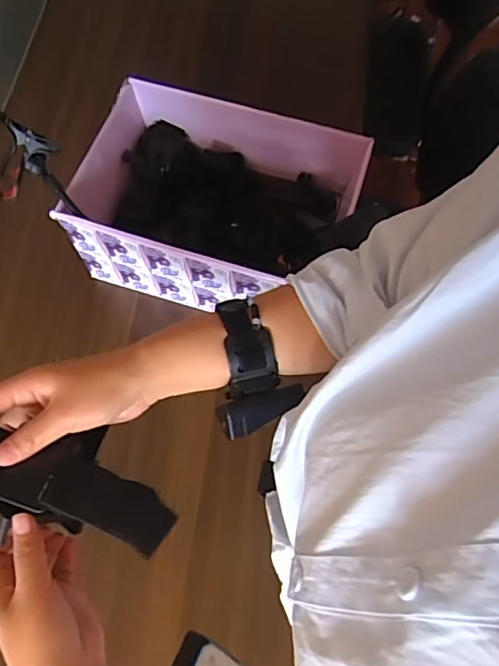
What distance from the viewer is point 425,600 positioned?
206 millimetres

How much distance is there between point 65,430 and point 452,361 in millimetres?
259

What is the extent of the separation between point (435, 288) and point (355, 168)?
1.574 ft

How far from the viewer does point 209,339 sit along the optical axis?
39.6cm

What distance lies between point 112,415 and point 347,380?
0.585ft

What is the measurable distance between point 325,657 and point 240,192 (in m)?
0.587

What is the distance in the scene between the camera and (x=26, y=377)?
372 mm

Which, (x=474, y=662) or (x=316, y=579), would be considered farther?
(x=316, y=579)

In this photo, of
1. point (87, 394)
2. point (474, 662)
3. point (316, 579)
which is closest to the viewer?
point (474, 662)

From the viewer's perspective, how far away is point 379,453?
251mm

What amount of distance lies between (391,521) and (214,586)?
0.467 m

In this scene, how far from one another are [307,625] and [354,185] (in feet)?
1.838

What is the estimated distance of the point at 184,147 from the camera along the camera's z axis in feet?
2.338

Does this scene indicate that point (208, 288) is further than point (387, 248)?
Yes

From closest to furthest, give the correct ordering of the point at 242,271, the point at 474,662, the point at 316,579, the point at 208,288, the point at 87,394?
the point at 474,662, the point at 316,579, the point at 87,394, the point at 242,271, the point at 208,288

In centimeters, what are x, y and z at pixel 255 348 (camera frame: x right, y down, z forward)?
(0.4, 1.2, 39.8)

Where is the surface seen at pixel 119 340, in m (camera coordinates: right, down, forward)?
(-0.188, 0.011, 0.769)

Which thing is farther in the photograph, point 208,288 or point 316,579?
point 208,288

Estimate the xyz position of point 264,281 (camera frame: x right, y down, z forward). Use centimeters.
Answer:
(1.7, -5.6, 58.6)

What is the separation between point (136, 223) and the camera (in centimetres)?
67.6

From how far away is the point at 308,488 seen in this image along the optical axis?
0.297 metres

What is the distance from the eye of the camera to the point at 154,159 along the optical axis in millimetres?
715

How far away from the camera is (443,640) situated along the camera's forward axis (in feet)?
0.668
